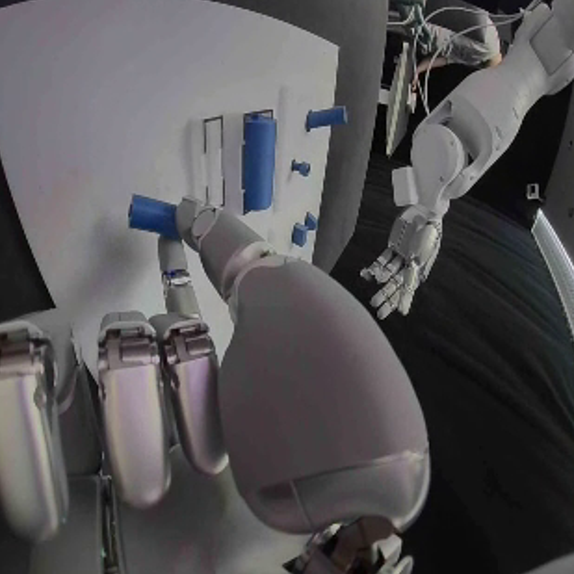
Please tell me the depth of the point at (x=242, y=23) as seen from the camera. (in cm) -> 14.7 centimetres
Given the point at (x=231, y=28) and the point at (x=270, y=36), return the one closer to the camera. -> the point at (x=231, y=28)
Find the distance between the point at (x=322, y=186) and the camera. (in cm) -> 40.4 centimetres
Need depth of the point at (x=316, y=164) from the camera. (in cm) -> 34.5 centimetres
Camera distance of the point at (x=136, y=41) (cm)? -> 9.0 centimetres
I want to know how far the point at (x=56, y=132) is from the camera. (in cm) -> 7.2 centimetres
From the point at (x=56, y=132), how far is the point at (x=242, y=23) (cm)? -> 14.7 centimetres
